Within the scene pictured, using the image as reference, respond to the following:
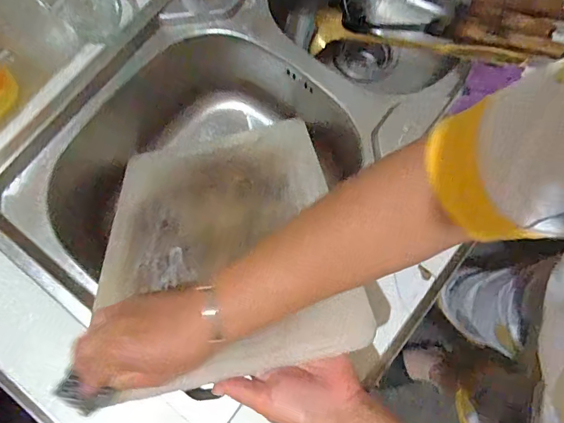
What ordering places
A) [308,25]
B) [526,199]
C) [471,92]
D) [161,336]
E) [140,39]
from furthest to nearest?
1. [308,25]
2. [140,39]
3. [471,92]
4. [161,336]
5. [526,199]

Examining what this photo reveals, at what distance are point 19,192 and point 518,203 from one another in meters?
0.521

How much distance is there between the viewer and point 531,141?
23.6 cm

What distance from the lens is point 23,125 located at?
528 mm

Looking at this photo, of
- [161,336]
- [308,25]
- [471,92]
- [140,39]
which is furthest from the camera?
[308,25]

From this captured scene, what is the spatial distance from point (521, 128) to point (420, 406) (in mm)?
989

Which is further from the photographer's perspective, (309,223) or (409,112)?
(409,112)

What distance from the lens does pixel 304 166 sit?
21.75 inches

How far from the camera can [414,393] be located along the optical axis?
1072mm

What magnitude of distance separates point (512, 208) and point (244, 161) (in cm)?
40.3

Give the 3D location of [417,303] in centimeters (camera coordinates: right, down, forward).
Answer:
(14.7, 10.0, 46.2)

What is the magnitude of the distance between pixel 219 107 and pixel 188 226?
248 mm

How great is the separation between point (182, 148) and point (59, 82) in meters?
0.187

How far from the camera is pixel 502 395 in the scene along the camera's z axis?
2.200 ft

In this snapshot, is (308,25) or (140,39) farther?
(308,25)

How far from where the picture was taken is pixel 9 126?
0.525 meters

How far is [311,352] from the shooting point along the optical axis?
1.237 ft

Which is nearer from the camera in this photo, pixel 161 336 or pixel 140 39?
pixel 161 336

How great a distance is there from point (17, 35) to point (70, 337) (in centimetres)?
34.3

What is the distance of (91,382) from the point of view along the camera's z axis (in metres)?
0.352

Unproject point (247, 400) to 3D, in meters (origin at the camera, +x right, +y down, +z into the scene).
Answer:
(-0.029, 0.159, 0.359)

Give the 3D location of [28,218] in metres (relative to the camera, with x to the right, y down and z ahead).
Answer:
(-0.298, 0.009, 0.503)

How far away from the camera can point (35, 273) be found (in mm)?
470
